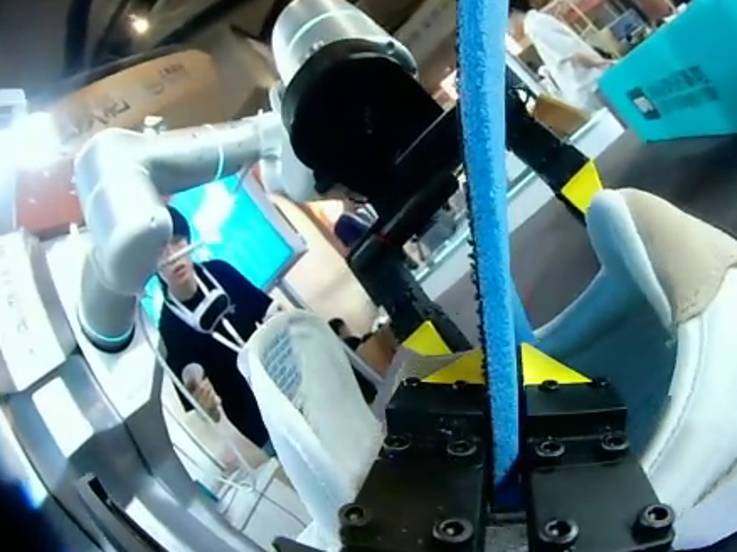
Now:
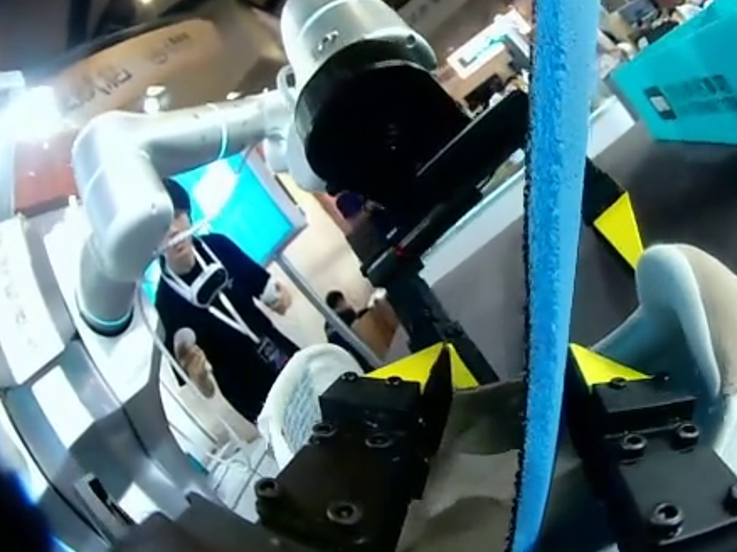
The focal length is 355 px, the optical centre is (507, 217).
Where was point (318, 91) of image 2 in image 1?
[299, 84]
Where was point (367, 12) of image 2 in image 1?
[352, 24]
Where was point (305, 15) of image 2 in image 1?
[293, 31]
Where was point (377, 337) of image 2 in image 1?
[380, 358]
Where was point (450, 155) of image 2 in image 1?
[425, 144]
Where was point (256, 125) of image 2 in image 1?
[252, 146]
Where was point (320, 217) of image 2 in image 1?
[321, 246]
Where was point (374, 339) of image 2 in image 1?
[377, 360]
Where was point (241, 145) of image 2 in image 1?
[237, 166]
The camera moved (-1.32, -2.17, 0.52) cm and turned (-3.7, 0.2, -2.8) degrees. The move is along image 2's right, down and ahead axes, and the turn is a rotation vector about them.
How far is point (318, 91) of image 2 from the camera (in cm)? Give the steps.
Same point in image 1: (299, 84)
Lens distortion: too large to triangulate
Depth by eye ~ 12.5 cm
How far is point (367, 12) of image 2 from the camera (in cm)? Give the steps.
Same point in image 1: (352, 24)
Lens distortion: too large to triangulate
Depth by eye ~ 20.7 cm
